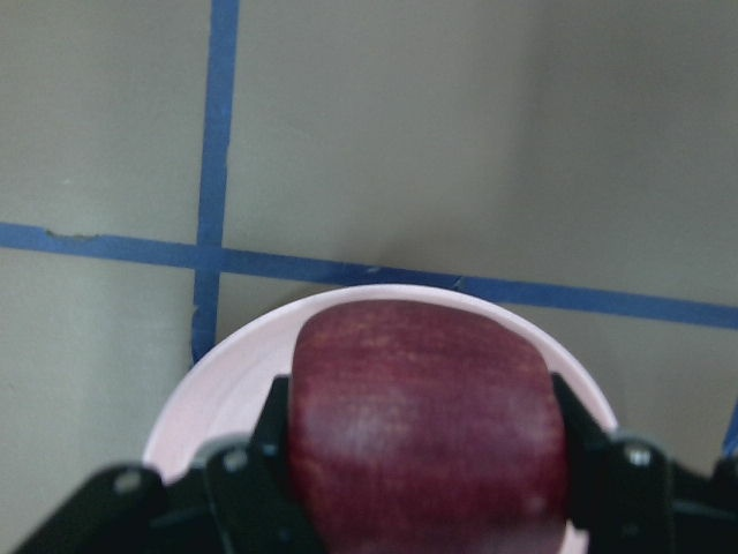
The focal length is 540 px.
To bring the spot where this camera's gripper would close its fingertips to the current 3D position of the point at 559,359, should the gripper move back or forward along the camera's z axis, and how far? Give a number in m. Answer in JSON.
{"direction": "forward", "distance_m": 0.039}

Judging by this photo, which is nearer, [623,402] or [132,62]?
[132,62]

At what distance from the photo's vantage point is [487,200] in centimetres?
21.2

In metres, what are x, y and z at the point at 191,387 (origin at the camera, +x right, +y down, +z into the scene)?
(-0.067, 0.040, 0.194)

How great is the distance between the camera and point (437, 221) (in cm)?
21.3

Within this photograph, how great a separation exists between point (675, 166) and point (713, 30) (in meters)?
0.051

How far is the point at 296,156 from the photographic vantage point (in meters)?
0.205

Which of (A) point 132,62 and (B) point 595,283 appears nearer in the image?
(A) point 132,62

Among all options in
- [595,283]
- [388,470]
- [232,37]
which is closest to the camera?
[388,470]

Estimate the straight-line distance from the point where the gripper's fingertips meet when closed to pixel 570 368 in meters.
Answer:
0.072

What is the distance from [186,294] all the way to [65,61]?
0.095 m

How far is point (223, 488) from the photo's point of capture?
0.322 feet

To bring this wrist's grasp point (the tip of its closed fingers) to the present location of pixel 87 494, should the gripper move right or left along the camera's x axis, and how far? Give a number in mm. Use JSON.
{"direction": "left", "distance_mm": 64}

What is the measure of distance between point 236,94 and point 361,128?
1.87 inches

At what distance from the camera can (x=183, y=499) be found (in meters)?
0.101

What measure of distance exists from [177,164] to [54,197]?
1.91 inches

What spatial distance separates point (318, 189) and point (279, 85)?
4.0 cm

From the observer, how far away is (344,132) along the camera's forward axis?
0.204 meters

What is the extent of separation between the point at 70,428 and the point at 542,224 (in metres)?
0.212

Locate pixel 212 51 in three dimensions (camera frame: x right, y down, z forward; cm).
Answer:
(-6.0, -8.1, 19.5)

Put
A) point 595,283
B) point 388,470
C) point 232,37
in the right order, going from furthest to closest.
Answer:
point 595,283
point 232,37
point 388,470

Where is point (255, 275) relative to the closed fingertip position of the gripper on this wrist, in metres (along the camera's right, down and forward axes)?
(-0.060, -0.038, 0.055)

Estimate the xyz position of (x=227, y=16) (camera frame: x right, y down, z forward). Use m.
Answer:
(-0.054, -0.092, 0.193)

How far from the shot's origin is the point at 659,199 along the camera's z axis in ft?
0.704

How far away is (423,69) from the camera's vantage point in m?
0.200

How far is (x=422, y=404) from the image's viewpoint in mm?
117
